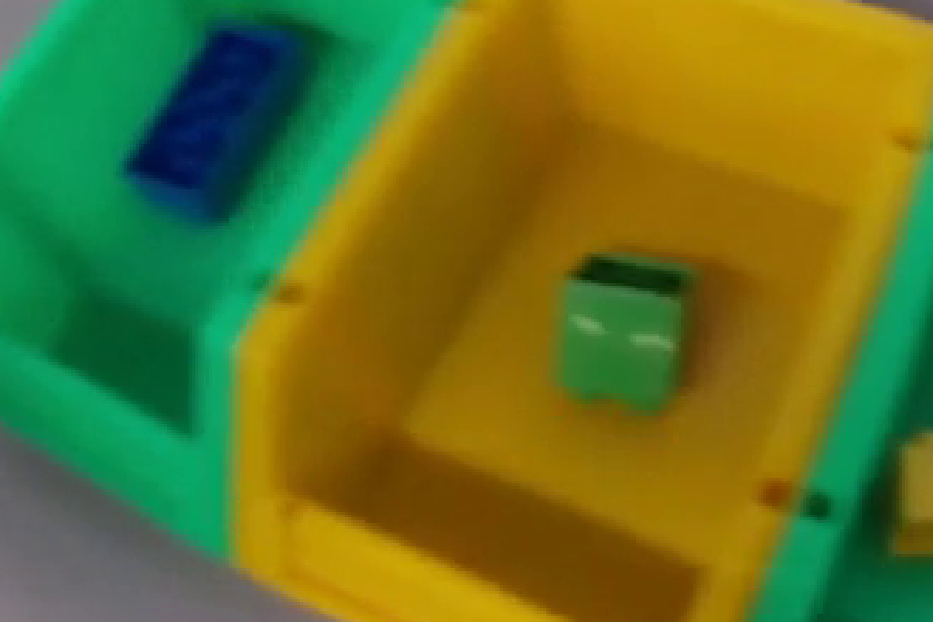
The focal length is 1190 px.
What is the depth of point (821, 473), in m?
0.220
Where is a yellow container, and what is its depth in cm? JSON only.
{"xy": [620, 94], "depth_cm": 34.4}
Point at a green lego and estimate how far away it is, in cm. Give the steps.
Pixel: (620, 303)
Opposite edges: (564, 322), (682, 338)
Apparent span = √((682 − 564)² + (338 − 322)²) = 119 px
True span ≈ 3.0 cm
Distance = focal length × true span / apparent span = 1190 × 3.0 / 119 = 30.0 cm
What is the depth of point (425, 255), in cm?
30.1
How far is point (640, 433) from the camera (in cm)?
31.1
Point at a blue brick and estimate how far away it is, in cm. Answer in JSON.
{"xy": [227, 108], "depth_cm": 36.8}
